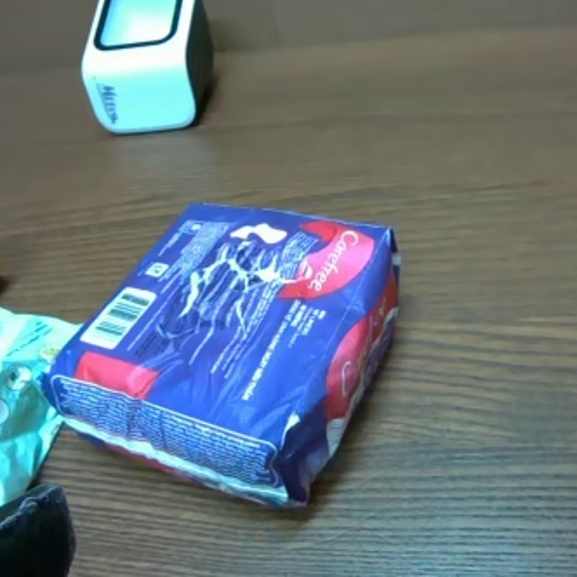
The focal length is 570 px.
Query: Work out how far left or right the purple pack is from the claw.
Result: 43 mm left
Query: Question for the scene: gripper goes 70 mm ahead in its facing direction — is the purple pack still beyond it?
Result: yes
